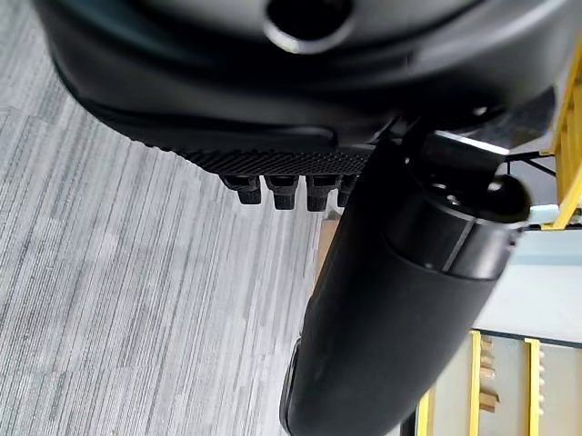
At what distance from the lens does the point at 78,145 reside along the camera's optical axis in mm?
563

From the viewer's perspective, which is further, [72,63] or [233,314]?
[233,314]

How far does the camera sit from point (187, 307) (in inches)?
31.41

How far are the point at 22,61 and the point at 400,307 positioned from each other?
747 mm

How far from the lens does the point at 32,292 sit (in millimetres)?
511

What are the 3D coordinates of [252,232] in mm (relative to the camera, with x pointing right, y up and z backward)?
(-191, -13, -1010)

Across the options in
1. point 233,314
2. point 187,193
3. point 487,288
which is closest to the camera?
point 487,288

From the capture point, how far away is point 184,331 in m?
0.791

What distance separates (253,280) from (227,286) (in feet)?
0.397

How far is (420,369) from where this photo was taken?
8.0cm

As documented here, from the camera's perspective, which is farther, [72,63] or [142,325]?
[142,325]

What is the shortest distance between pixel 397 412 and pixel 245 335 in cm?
99.7

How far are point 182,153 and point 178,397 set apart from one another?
3.026ft

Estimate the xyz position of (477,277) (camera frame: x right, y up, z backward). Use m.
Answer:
(0.041, -0.011, -0.065)

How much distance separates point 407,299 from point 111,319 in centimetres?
75.2

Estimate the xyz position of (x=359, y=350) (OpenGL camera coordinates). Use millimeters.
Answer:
(16, -36, -82)

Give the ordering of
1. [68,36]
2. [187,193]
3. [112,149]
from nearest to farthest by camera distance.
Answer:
[68,36] → [112,149] → [187,193]

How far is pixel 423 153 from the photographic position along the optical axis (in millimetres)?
61

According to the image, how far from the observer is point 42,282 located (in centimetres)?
52.3

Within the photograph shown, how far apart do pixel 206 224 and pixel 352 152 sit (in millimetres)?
832

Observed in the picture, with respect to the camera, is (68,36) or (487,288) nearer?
(68,36)

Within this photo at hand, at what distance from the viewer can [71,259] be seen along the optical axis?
0.562 m

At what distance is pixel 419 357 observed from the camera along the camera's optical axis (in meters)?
0.078
